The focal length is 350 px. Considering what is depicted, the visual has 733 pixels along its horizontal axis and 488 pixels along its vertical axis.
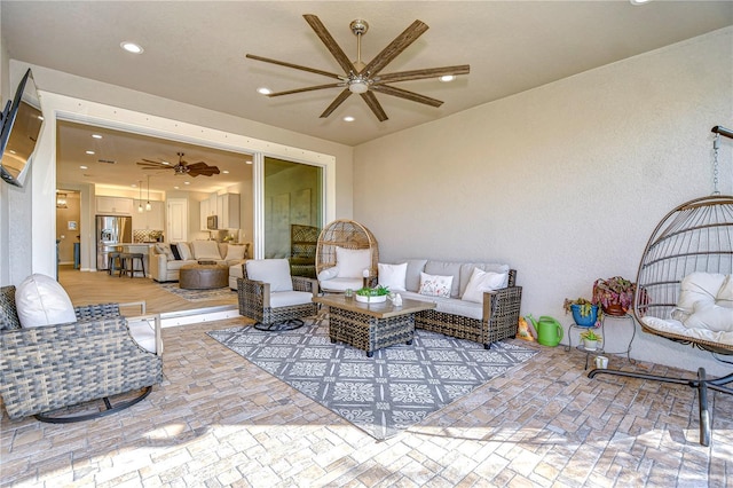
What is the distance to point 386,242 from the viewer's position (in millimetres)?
6000

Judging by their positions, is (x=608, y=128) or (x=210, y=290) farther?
(x=210, y=290)

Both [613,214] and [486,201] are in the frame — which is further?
[486,201]

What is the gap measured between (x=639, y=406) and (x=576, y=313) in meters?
1.04

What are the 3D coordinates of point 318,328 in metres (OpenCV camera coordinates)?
(-0.60, 1.07, 4.39)

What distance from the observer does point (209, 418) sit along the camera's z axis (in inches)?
86.1

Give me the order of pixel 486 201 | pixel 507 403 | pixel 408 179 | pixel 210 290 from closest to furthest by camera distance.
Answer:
1. pixel 507 403
2. pixel 486 201
3. pixel 408 179
4. pixel 210 290

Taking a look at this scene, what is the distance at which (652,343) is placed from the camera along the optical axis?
3258mm

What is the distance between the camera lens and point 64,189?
10.7 m

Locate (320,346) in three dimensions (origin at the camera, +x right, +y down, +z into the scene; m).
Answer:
(-0.49, 1.09, 3.66)

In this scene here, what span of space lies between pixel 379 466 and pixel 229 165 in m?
7.71

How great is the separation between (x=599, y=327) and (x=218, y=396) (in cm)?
368

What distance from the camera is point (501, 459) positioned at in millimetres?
1806

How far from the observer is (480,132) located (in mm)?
4609

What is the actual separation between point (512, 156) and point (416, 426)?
3452mm

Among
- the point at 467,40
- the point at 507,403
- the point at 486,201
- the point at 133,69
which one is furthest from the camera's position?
the point at 486,201

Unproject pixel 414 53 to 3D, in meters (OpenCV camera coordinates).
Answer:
(0.45, -1.81, 3.28)

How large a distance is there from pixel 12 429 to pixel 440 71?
12.0 feet

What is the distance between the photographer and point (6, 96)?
333cm

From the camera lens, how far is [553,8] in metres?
2.66

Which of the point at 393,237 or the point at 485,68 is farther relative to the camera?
the point at 393,237

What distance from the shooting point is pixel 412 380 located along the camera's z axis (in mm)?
2805

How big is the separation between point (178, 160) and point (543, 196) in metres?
7.41
